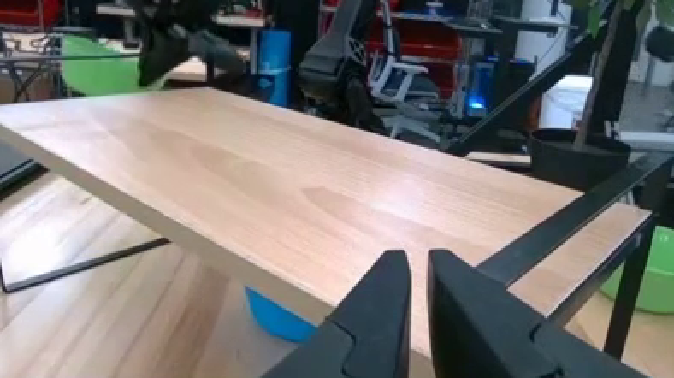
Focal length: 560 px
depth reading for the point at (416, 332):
17 cm.
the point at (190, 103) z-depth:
46 cm.
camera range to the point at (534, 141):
68 cm.
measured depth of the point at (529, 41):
345 cm.
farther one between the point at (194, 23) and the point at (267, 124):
The point at (194, 23).
